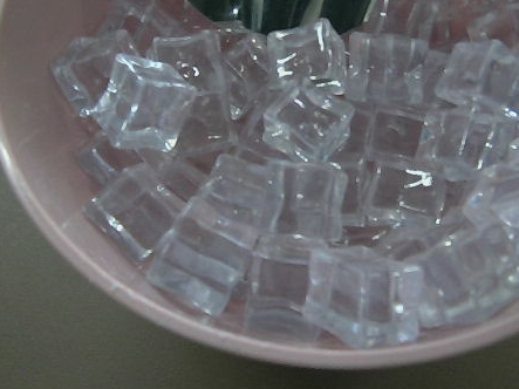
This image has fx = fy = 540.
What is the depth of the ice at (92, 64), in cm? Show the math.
True span: about 3.0 cm
Edges: (64, 94), (124, 31)
Apparent span = sqrt((124 - 64)^2 + (94 - 31)^2) = 87 px
Depth = focal length * true span / apparent span = 540 * 3.0 / 87 = 18.6 cm
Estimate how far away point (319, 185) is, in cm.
18.1
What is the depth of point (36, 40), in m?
0.177
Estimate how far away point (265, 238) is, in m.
0.173
